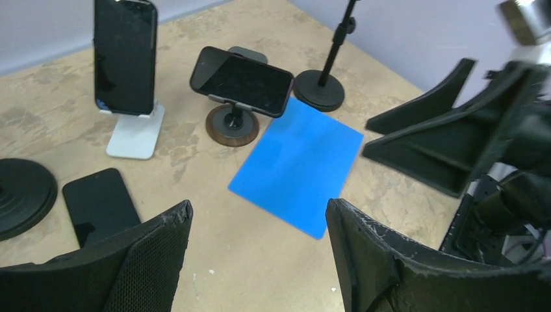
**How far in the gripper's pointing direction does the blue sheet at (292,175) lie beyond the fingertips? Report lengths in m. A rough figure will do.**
0.21 metres

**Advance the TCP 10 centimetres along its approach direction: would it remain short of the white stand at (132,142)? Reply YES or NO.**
YES

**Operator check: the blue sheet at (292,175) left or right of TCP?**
right

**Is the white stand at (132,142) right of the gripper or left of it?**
left

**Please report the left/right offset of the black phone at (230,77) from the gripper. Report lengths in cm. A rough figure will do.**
left 7 centimetres

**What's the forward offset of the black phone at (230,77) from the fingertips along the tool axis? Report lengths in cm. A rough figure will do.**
29 centimetres

